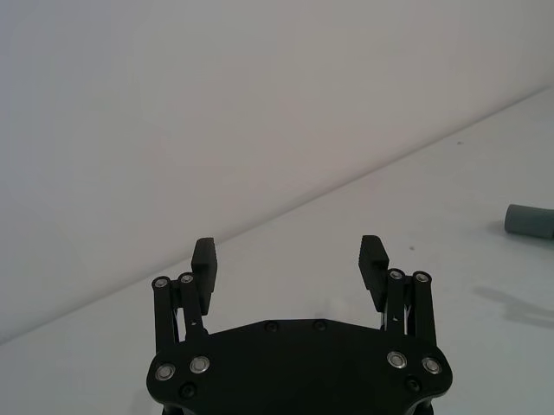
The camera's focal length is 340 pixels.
The nearer to the camera, of the surface at x=191, y=112 and the surface at x=312, y=172, is the surface at x=191, y=112.
The nearer to the camera, of the surface at x=491, y=343 and the surface at x=334, y=113, is the surface at x=491, y=343.
In this image, the depth of the surface at x=160, y=141 is roughly 398 millimeters.
The depth of the surface at x=165, y=83 is 374 millimeters.
The distance between the lens and the surface at x=75, y=147 is 361 millimeters.
A straight line from the surface at x=312, y=172 to the surface at x=191, y=112 would be 202 millimeters long.
